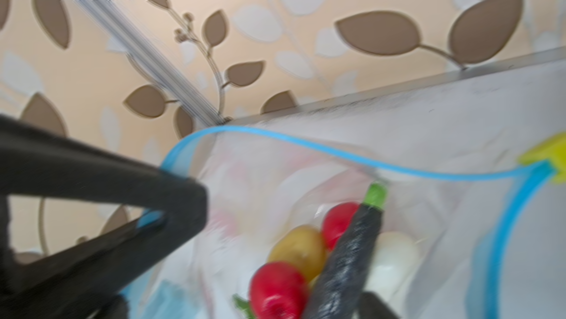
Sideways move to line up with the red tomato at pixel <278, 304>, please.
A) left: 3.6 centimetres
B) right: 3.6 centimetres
B
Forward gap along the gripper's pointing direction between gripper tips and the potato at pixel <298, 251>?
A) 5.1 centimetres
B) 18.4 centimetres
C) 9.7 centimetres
B
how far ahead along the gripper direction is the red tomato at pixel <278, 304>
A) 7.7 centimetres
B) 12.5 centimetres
B
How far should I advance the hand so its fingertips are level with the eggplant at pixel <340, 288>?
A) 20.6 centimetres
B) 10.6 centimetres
B
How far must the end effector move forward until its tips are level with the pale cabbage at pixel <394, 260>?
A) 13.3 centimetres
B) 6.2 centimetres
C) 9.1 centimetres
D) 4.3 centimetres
A
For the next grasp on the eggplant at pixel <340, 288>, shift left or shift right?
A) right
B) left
A
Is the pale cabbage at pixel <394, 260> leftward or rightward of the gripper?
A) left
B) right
B
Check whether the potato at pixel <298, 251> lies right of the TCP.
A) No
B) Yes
B
